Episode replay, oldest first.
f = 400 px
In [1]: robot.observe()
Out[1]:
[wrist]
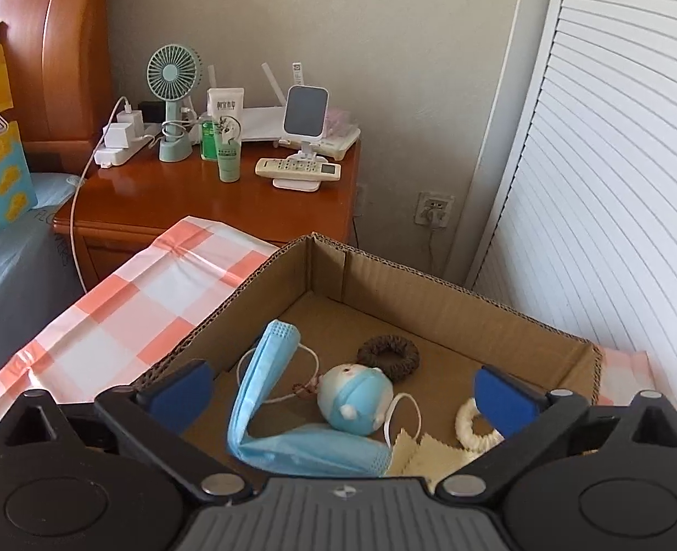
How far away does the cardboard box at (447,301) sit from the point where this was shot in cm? Approximately 30.9 cm
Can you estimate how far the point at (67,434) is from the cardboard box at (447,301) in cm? Approximately 28.2 cm
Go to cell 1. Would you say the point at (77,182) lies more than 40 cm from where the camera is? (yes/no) Yes
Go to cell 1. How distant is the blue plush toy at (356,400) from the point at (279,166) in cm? Approximately 48.0 cm
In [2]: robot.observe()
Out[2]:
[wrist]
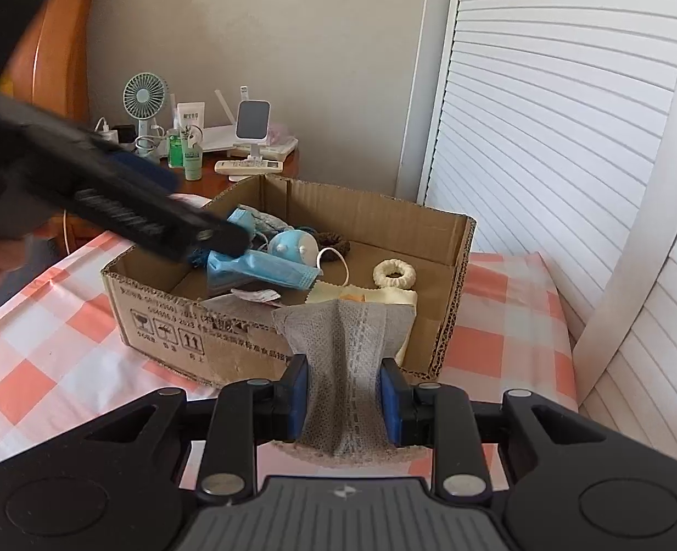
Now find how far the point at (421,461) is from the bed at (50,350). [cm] Approximately 32.9 cm
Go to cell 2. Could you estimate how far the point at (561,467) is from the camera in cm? Approximately 5.6 cm
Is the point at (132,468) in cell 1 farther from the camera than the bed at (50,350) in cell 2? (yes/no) No
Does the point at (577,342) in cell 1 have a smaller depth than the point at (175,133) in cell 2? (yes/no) Yes
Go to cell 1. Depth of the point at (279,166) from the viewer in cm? Approximately 63.8 cm
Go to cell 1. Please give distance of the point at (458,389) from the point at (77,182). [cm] Approximately 75.9 cm
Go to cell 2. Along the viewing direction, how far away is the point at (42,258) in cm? Approximately 65.1 cm
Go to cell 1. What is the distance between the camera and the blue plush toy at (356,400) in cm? Approximately 24.2 cm
